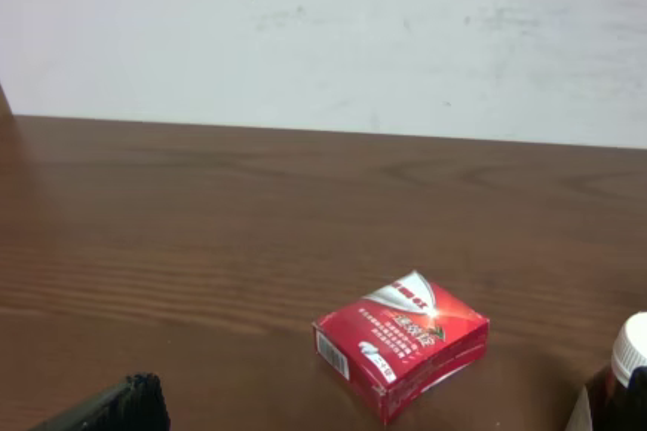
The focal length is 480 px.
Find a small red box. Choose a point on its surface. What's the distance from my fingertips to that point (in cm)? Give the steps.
Where the fingertips would meet: pixel (378, 395), depth ≈ 9.5 cm
Small red box: pixel (401, 339), depth ≈ 28.0 cm
Forward = object depth - fingertip depth = 28.0 - 9.5 = 18.5 cm
Right of the fingertips ≈ 1.1 cm
Down from the fingertips ≈ 3.3 cm
Total distance = √(forward² + right² + down²) = √(18.5² + 1.1² + 3.3²) = 18.8 cm
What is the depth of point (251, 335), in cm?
33.0
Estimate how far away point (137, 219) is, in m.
0.451
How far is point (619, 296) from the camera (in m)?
0.371
